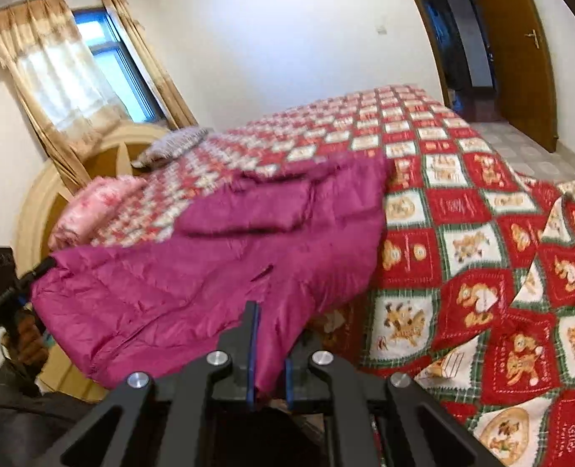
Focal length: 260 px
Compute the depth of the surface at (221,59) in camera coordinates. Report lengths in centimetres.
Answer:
207.4 cm
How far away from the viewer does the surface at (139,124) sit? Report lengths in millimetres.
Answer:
1688 mm
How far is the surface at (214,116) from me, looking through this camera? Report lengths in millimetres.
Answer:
2496 mm
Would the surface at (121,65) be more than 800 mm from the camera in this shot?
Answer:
Yes
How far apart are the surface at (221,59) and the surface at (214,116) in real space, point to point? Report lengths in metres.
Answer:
0.654 m
